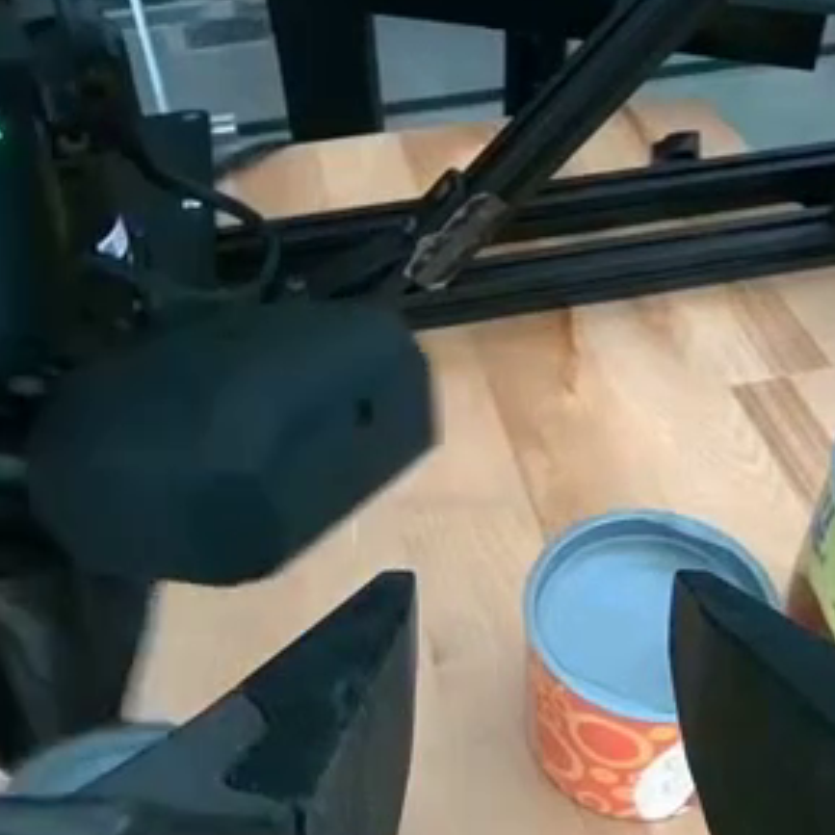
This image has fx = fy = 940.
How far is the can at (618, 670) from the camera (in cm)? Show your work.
Actual size ~ 8.0 cm
Opposite edges: (566, 793), (682, 519)
Size in pixels = sqrt((682 - 566)**2 + (793 - 519)**2) = 298 px
Depth = focal length * actual size / size in pixels = 940 * 8.0 / 298 = 25.2 cm
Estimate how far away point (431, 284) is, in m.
0.387
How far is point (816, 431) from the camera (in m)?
0.355
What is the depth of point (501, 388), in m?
0.376
